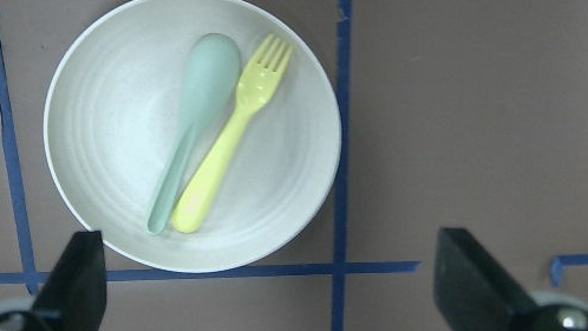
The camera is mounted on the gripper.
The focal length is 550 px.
- fingertip aim correction toward the spoon at (213, 64): 0.027 m to the left, 0.023 m up
- wrist frame vert delta from the tool axis to the yellow fork at (265, 67): 0.020 m up
- axial distance tip to the yellow fork at (265, 67): 0.218 m
